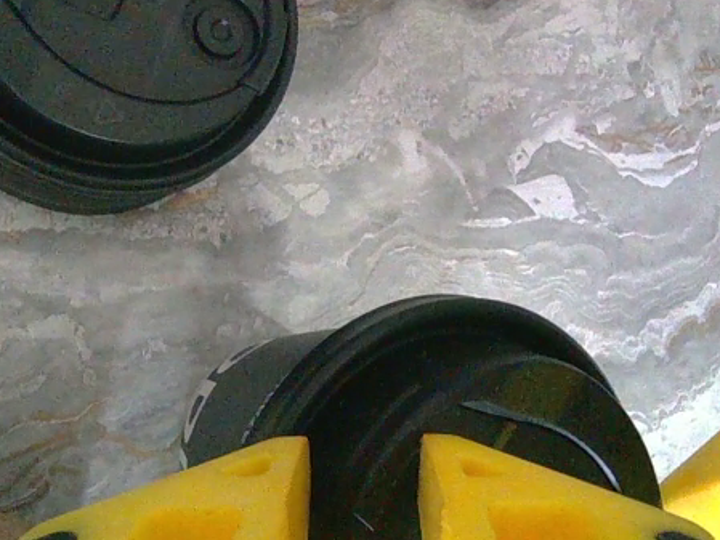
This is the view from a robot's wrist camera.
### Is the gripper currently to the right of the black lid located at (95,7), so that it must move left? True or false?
True

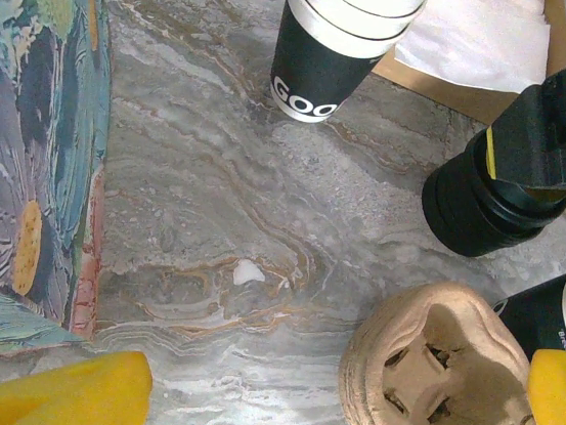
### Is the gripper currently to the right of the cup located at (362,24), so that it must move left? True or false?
False

